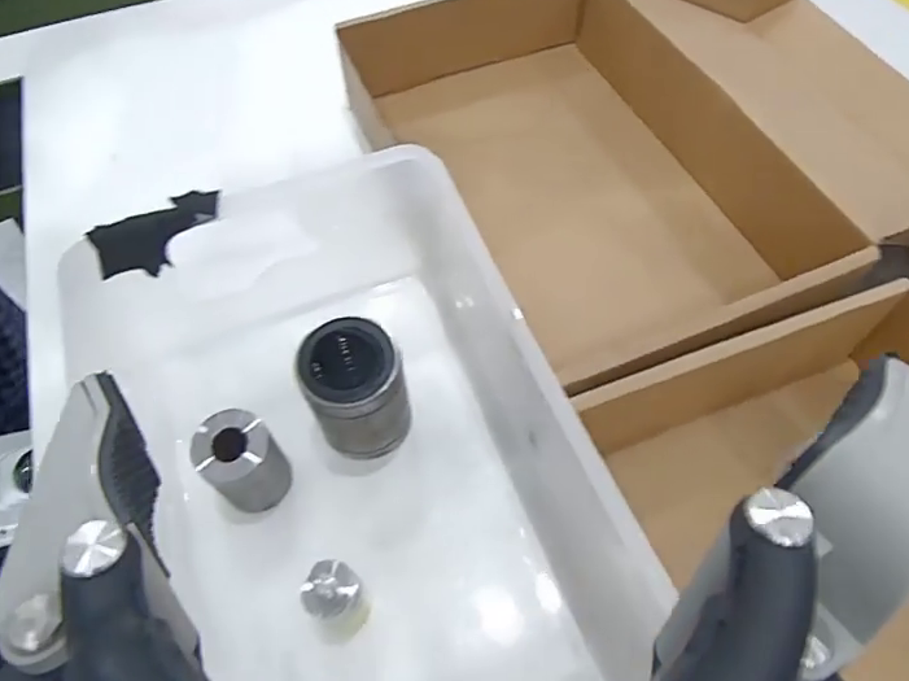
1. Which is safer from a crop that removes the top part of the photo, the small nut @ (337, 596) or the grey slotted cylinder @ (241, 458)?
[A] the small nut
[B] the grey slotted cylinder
[A] the small nut
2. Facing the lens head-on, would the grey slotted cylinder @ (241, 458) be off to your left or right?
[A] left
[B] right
[B] right
